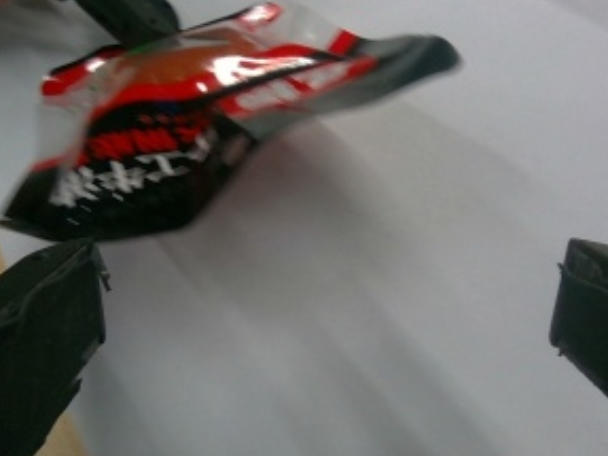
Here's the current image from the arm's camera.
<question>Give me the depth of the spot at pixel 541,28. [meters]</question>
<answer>0.215 m.</answer>
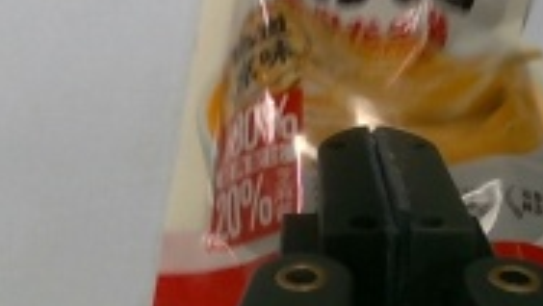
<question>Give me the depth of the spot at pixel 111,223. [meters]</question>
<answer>0.138 m.</answer>
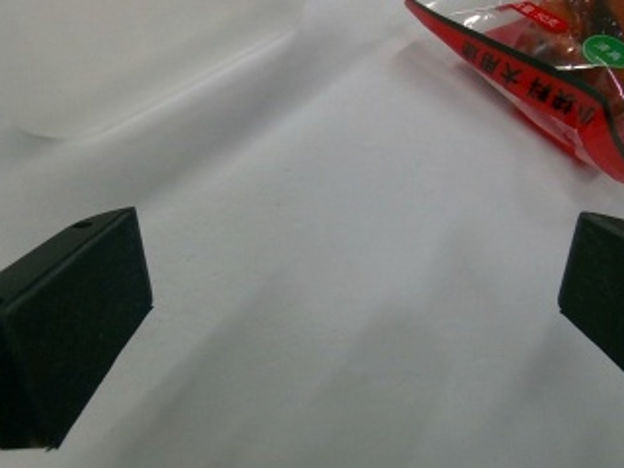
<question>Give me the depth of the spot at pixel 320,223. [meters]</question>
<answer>0.142 m.</answer>
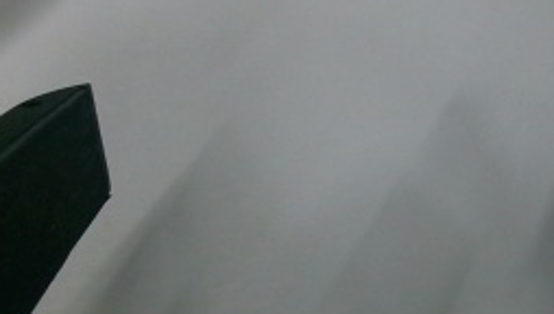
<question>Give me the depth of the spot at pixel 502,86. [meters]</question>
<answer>0.130 m.</answer>
